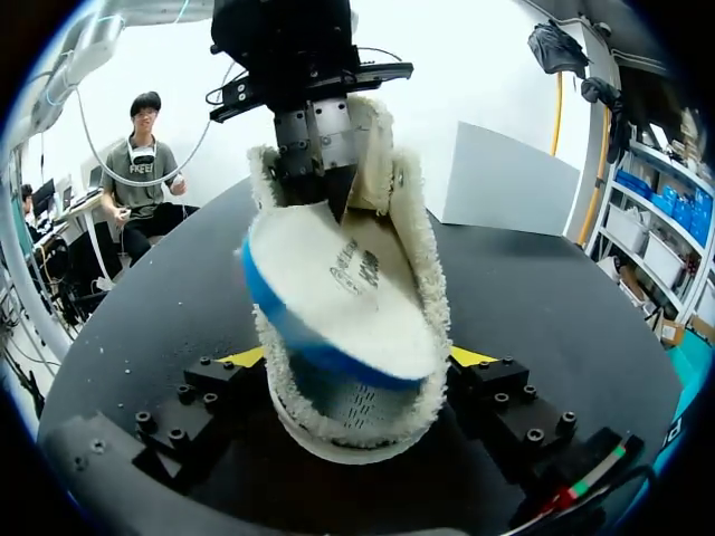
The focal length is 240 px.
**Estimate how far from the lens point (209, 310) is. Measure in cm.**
14.1 cm

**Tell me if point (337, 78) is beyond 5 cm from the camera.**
yes

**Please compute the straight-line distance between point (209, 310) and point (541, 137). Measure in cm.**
203.2 cm

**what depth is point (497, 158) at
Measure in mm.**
251 mm

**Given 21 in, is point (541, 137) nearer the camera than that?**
no

